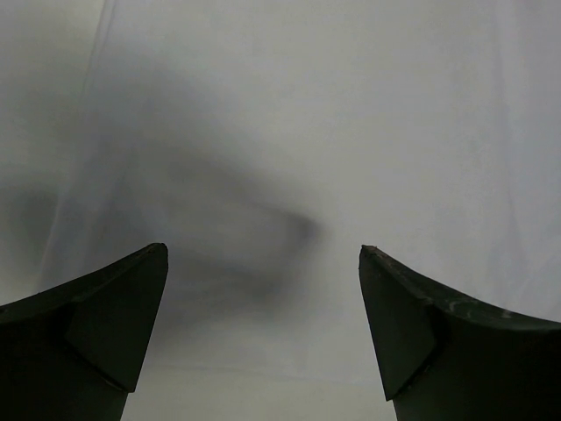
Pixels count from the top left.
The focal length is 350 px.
Question: I'd like to know the distance between the spot at [506, 147] and the spot at [429, 363]. [centimetres] No need to be exact. Number only.
Answer: 17

Question: Give me the range from the camera to the spot at [506, 147]. [centimetres] No need to be exact. Number only.
Answer: 20

Question: Do you think the spot at [301, 163] or the spot at [274, 322] is closer to the camera?
Answer: spot at [301, 163]

